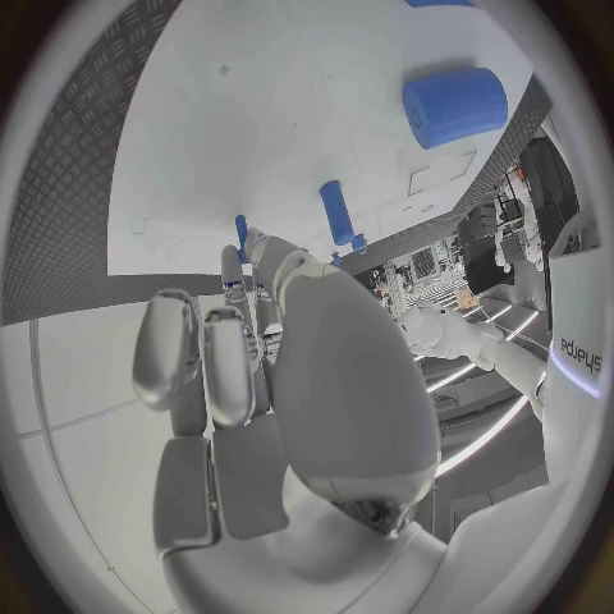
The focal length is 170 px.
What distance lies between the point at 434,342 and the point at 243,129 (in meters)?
0.449

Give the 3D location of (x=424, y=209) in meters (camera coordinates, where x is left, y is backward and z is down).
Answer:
(-0.185, -0.203, -0.117)

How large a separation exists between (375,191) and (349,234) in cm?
6.5

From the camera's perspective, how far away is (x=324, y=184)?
11.6 cm

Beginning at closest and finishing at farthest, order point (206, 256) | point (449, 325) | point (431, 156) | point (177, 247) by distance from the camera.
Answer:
point (431, 156) < point (177, 247) < point (206, 256) < point (449, 325)

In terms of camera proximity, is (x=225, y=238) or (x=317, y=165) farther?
(x=225, y=238)

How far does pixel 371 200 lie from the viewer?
0.155m

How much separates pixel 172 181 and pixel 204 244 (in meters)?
0.086

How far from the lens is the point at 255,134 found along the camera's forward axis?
66mm

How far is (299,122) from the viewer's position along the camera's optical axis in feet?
0.212

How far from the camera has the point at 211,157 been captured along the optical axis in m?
0.069

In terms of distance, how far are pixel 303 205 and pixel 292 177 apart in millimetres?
38

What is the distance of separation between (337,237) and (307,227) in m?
0.078

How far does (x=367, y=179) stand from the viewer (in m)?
0.119

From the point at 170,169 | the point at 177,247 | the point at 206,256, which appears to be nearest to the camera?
the point at 170,169

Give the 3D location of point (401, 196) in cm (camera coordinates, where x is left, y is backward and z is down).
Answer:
(-11.1, -15.7, -9.7)

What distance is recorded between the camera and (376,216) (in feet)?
0.654

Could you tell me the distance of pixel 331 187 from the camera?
11.2 centimetres

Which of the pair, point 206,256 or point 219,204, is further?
point 206,256

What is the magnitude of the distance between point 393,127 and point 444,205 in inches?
8.76

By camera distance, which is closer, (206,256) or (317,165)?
(317,165)

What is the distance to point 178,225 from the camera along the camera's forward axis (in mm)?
109

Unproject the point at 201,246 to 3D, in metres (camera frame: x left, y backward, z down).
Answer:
(0.100, -0.152, -0.048)
